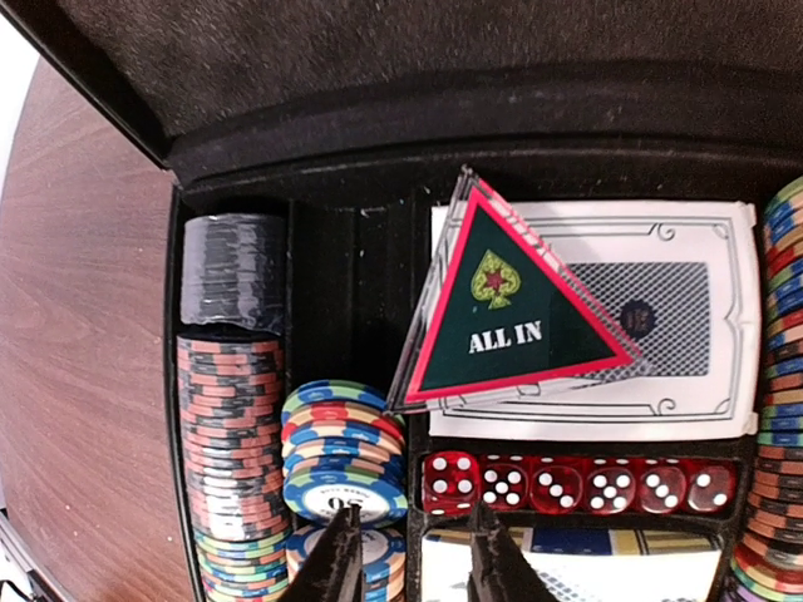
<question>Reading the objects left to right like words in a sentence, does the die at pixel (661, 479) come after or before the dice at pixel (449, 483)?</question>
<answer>after</answer>
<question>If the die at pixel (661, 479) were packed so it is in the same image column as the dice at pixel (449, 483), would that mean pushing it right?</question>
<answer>no</answer>
